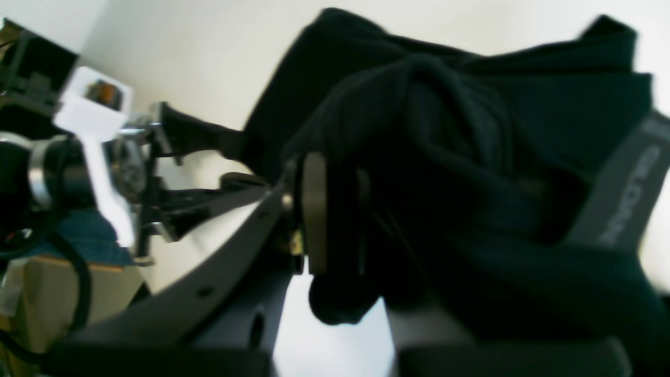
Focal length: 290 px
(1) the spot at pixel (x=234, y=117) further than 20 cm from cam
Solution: Yes.
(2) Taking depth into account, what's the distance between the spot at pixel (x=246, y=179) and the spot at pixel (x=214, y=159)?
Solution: Somewhere around 8.4 cm.
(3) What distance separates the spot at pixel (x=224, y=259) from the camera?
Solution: 6.7 cm.
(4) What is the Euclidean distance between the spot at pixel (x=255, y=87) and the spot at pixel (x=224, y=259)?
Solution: ~26.1 cm
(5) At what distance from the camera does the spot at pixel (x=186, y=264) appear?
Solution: That's 30.8 cm.
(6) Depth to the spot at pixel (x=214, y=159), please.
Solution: It's about 30.8 cm away.
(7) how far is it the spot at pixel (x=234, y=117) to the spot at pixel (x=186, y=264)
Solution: About 16.6 cm.
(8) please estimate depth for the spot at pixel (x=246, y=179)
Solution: I'd estimate 24.8 cm.
